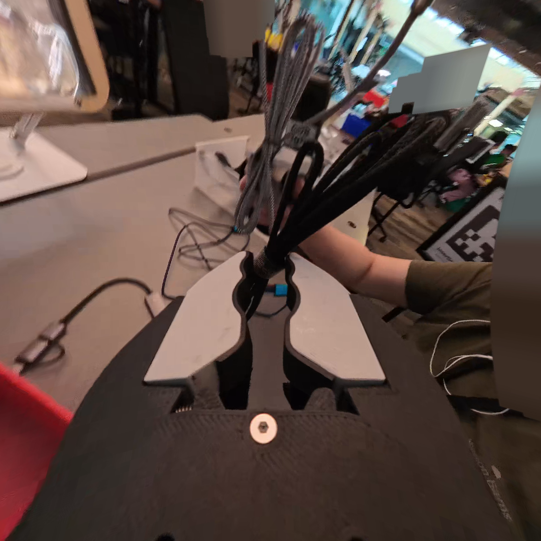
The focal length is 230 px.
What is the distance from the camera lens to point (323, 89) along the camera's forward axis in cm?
26.6

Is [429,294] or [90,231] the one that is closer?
[90,231]

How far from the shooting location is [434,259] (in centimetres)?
79.7

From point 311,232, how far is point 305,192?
2.2 centimetres

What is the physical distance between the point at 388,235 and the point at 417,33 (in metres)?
5.151

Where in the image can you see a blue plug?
(280,290)

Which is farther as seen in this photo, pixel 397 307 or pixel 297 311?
pixel 397 307

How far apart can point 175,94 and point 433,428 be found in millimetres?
1158

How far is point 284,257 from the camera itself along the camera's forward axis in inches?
5.16

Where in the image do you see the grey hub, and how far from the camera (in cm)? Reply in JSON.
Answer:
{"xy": [44, 342], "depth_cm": 25.7}

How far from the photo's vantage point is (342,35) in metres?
4.741

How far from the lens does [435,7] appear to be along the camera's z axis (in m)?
4.316

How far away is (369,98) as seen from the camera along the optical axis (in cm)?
305.3

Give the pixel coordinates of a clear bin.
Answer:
(216, 166)

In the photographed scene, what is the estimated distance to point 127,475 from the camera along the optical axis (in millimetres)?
43

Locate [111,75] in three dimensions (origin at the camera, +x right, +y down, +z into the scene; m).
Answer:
(-1.474, -1.811, 2.103)

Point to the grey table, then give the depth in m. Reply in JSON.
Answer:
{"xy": [88, 234], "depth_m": 0.368}

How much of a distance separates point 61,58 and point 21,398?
17.29 inches

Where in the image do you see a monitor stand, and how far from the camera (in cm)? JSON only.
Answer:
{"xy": [35, 166], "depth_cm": 40.3}

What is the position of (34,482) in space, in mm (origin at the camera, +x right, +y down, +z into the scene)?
(-207, 186, 199)

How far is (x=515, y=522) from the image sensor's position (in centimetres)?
22.4

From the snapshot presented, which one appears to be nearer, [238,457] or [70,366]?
[238,457]
